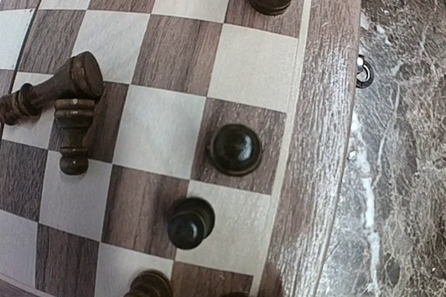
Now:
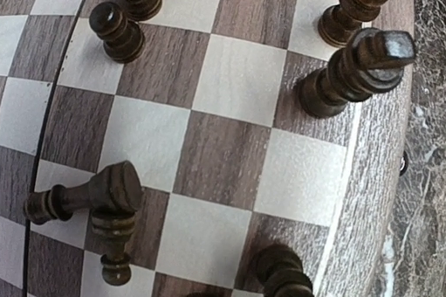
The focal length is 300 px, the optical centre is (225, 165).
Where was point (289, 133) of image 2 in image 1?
[239, 27]
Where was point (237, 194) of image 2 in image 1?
[192, 81]
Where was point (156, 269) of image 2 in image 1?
[113, 161]
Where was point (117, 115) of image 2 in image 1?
[87, 25]
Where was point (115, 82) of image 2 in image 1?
[87, 0]
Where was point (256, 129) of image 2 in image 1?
[208, 25]
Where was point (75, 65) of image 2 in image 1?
out of view
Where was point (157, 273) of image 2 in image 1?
[114, 166]
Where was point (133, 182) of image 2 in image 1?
[95, 70]
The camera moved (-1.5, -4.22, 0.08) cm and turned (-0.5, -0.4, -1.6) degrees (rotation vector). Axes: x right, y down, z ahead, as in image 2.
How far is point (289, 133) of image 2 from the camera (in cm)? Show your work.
In image 1: (239, 27)
Lens distortion: too large to triangulate
Depth by eye ≈ 10.6 cm
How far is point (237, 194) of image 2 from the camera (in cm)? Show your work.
In image 1: (192, 81)
Lens distortion: small
With the camera's turn undone = (192, 81) rotated by (0.5, 0.4, 1.6) degrees = (196, 77)
Disparity in y = 77 - 194 = -117 px
Pixels from centre = 77 - 165 = -88 px
Depth = (focal length * move down - pixels from centre * move ahead) / disparity = (300 * (-4.22) - (-88) * 0.08) / (-117) = (-1266 - (-7.04)) / (-117) = -1258.96 / (-117) = 10.8 cm
